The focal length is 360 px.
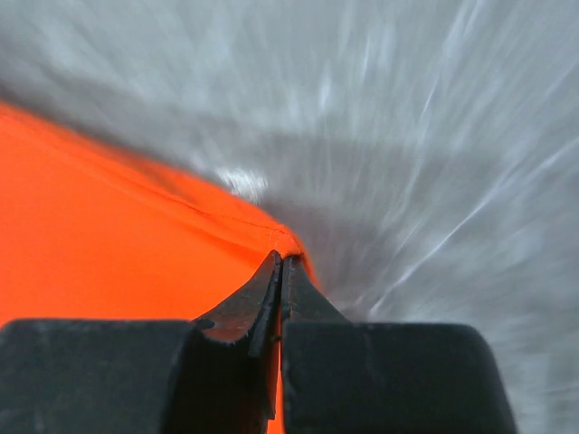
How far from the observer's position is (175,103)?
36.9 cm

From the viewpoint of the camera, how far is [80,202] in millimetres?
305

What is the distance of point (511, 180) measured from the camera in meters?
0.33

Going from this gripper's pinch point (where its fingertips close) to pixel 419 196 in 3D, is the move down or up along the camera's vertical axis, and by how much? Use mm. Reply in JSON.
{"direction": "up", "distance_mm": 36}

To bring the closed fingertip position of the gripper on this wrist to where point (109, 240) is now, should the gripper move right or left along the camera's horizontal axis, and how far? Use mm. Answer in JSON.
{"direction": "left", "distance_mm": 151}

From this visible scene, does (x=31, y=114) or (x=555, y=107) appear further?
(x=31, y=114)

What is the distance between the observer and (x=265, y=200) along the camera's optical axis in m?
0.35

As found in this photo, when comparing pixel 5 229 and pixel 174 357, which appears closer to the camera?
pixel 174 357

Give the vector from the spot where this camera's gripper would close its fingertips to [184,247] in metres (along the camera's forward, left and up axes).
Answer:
(0.131, 0.083, -0.007)

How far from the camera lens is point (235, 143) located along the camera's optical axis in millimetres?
359

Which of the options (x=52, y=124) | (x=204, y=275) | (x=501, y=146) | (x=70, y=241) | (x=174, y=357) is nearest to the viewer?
(x=174, y=357)

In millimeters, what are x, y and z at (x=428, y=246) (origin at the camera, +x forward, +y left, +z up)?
(331, -123, -29)

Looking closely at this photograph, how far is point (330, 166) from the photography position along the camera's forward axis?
0.35m

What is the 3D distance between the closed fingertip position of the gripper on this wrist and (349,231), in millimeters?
199

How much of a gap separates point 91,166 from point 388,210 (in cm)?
27.0

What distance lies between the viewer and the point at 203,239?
27.9cm

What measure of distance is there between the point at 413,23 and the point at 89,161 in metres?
0.33

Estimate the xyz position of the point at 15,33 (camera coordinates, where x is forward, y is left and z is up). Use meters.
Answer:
(0.398, 0.317, 0.206)

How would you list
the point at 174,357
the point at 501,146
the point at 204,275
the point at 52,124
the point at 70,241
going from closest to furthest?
the point at 174,357, the point at 204,275, the point at 70,241, the point at 501,146, the point at 52,124

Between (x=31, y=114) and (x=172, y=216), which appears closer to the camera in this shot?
(x=172, y=216)

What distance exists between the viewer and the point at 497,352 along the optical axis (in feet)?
1.04

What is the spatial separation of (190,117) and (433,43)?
0.25 metres

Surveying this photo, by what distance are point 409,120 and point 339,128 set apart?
0.07 meters

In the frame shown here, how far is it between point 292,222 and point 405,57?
0.638 ft

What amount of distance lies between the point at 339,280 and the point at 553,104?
0.839 ft

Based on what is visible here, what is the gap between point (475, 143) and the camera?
33.0cm

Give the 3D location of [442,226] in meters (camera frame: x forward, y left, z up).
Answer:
(0.330, -0.136, -0.011)
